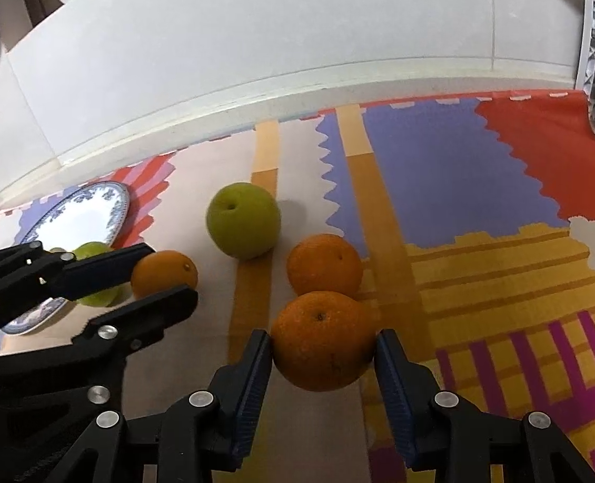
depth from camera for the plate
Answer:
30 cm
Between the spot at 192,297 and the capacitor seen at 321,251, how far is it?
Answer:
capacitor not found
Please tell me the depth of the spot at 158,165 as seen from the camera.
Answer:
35 cm
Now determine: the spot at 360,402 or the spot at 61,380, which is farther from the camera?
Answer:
the spot at 360,402
